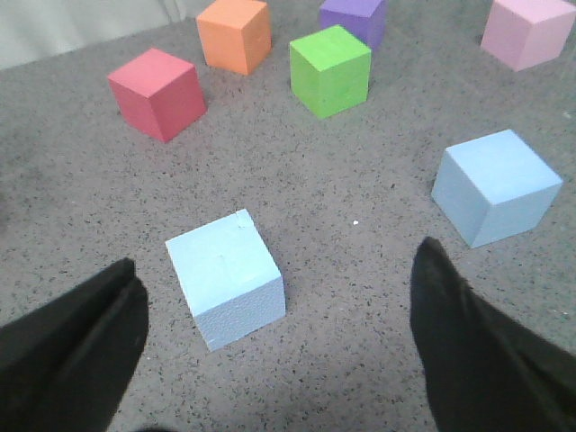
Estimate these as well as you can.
The estimated depth of the surface at 324,328 from the camera is 317 mm.
The estimated depth of the surface at 185,31 from the camera is 587 mm.
The estimated depth of the surface at 335,362 from the camera is 302 mm.
The estimated depth of the surface at 187,300 from the camera is 272 mm.
The estimated depth of the surface at 402,255 from the camera is 350 mm.
The estimated depth of the surface at 236,307 from the camera is 280 mm.
The distance from the camera to the surface at 25,399 is 64 mm.
